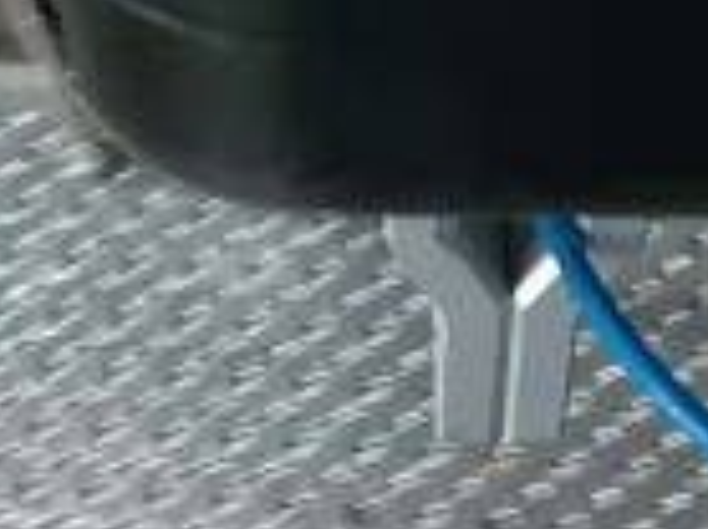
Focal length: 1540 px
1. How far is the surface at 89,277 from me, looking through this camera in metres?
about 0.499 metres
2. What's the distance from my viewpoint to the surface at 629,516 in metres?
about 0.444 metres
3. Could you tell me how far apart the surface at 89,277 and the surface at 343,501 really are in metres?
about 0.114 metres
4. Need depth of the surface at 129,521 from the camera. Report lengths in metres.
about 0.457 metres
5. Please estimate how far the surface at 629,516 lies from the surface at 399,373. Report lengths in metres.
about 0.082 metres
